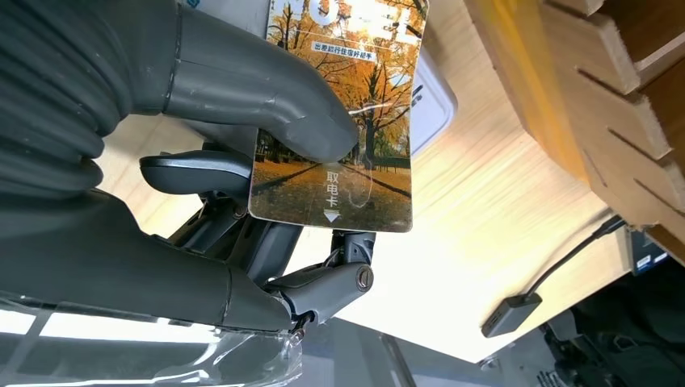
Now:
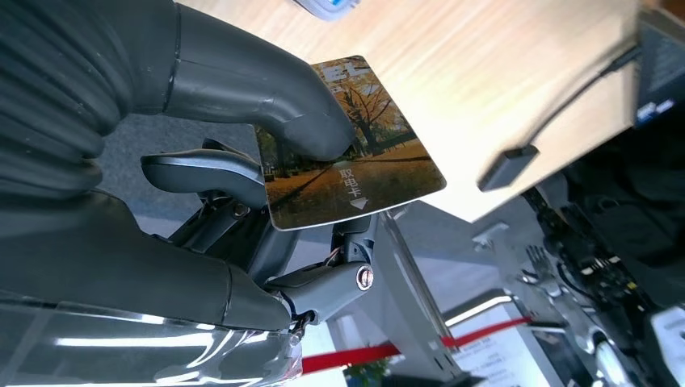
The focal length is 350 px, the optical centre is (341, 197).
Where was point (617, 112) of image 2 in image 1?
[616, 261]
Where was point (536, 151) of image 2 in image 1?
[539, 300]
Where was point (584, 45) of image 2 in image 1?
[576, 212]
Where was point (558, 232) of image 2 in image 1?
[570, 358]
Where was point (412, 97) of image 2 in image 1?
[413, 258]
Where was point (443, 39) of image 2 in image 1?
[443, 213]
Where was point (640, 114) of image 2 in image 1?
[639, 264]
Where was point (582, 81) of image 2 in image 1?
[577, 239]
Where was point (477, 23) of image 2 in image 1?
[474, 200]
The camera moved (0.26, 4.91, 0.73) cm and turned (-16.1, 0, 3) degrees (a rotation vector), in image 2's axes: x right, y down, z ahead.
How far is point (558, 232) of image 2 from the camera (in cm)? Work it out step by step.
Match in image 1: (570, 358)
Lens distortion: small
Corrected for the turn = (570, 358) rotated by (16.1, 0, -3) degrees = (557, 239)
Disparity in y = 239 − 232 = 7 px, too small to triangulate
Depth ≈ 189.9 cm
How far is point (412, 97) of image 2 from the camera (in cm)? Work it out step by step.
Match in image 1: (413, 258)
Lens distortion: small
Corrected for the turn = (413, 258) rotated by (16.1, 0, -3) degrees = (413, 155)
Disparity in y = 155 − 97 = 58 px
Pixels from centre = 155 − 197 = -42 px
Depth = (focal length × move down − pixels from centre × move ahead) / disparity = (350 × 4.91 − (-42) × 0.73) / 58 = (1718.5 − (-30.66)) / 58 = 1749.16 / 58 = 30.2 cm
